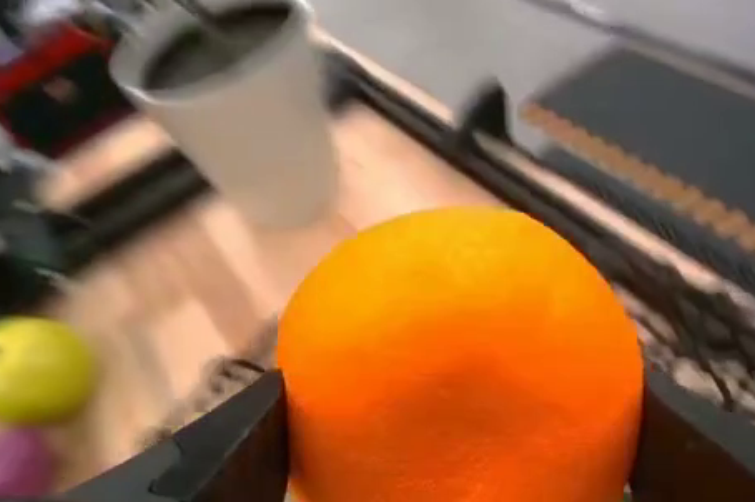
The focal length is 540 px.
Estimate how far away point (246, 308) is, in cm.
40.9
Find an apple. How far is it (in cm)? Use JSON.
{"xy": [24, 368], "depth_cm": 34.1}
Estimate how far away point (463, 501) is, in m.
0.088
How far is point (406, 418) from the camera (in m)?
0.087
